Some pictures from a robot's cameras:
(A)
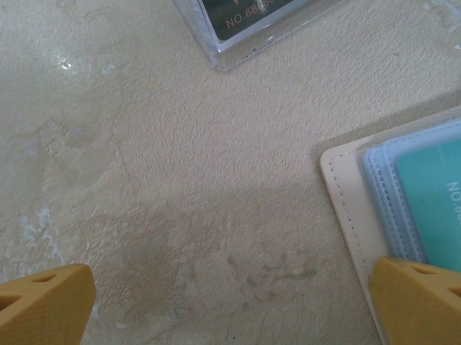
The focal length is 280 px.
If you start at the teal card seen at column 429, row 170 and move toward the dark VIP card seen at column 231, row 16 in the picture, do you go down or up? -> up
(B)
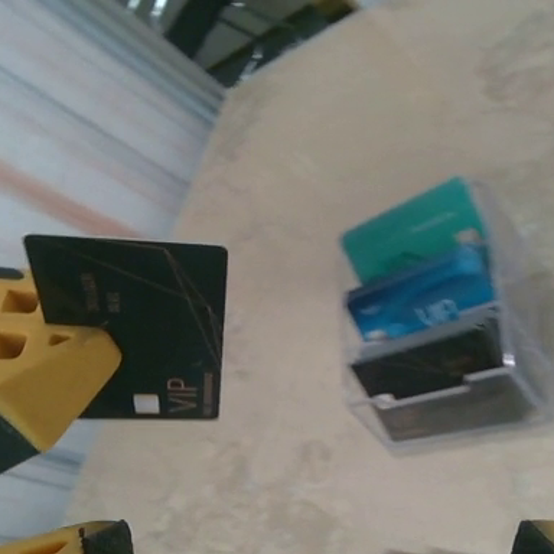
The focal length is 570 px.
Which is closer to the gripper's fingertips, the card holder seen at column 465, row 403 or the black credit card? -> black credit card
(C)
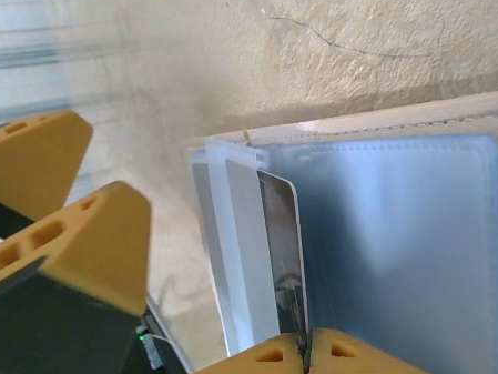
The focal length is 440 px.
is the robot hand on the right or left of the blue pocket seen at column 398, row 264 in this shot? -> left
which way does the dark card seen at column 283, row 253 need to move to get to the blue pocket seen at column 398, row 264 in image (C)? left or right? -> right
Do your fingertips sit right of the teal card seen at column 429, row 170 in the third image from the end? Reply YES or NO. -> NO
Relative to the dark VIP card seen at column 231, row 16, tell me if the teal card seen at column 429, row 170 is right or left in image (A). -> right
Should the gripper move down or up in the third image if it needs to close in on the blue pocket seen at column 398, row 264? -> up
